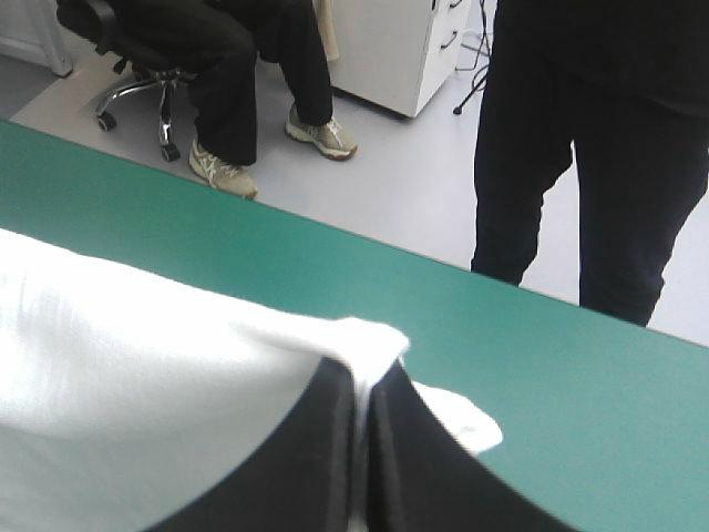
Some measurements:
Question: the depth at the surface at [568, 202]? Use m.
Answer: 1.857

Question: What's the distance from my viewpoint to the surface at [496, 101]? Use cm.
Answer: 91.4

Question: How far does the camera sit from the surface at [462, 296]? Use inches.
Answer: 23.6

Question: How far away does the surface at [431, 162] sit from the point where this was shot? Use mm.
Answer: 1856

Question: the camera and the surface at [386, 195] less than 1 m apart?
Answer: No.

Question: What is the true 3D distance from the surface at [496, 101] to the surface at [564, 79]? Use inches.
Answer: 5.6

